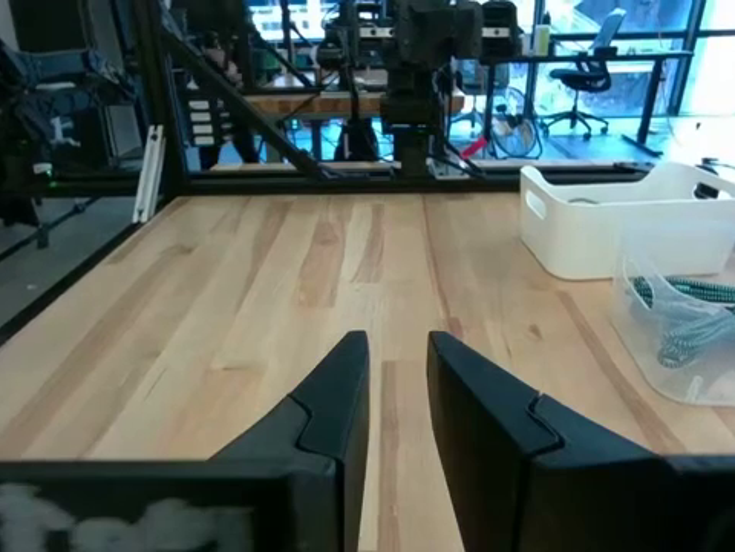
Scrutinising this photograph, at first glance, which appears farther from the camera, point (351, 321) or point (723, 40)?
point (723, 40)

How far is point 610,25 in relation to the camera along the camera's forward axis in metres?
4.18

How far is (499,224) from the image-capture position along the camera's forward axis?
2.045ft

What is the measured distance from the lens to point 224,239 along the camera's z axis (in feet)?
1.96

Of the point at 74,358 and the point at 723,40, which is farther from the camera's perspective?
the point at 723,40

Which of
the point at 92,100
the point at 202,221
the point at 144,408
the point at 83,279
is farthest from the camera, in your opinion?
the point at 92,100

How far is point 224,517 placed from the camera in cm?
3.4

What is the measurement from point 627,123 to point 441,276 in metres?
4.67

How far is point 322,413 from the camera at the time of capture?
0.227 ft

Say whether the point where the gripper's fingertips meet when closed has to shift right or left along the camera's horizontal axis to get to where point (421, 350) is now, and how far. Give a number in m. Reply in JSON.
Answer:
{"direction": "right", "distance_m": 0.033}

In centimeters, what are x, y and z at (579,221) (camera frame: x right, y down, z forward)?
(19.3, -5.0, 45.4)

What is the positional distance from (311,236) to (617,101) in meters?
4.62

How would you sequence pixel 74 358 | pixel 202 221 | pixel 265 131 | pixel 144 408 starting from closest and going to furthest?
pixel 144 408 → pixel 74 358 → pixel 202 221 → pixel 265 131

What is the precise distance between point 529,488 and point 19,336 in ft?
1.56

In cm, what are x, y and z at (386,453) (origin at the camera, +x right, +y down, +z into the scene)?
(1.1, 10.7, 30.1)

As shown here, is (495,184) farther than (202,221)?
Yes

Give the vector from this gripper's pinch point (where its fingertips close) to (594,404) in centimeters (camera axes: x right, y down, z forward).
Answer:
(14.4, 6.8, 22.7)

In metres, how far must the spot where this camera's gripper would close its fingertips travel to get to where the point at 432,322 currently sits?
0.32

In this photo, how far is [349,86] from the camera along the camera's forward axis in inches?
64.70

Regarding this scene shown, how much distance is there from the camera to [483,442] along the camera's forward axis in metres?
0.08

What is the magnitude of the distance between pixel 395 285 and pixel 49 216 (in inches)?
128.63

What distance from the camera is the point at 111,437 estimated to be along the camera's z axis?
12.33 inches

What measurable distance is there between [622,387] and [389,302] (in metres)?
0.20

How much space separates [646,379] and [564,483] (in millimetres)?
350

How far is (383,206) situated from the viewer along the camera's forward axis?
2.266ft

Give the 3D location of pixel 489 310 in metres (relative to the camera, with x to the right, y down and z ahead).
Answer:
(0.108, 0.030, 0.444)

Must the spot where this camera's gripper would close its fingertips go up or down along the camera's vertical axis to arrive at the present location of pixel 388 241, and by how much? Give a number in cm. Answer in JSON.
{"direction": "up", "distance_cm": 5.9}
